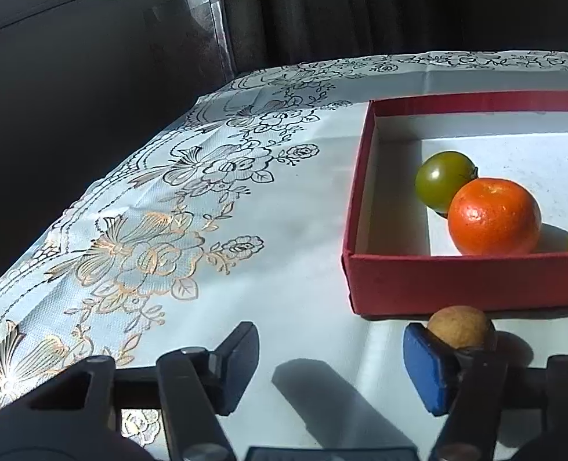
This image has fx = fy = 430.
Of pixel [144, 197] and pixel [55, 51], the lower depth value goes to pixel [144, 197].
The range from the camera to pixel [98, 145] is 71 cm.
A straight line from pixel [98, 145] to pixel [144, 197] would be 45 cm long.
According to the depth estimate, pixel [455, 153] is 21 cm from the camera.
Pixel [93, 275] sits 25 cm from the camera.
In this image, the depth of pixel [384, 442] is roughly 13 cm.
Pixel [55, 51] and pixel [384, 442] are 74 cm apart.
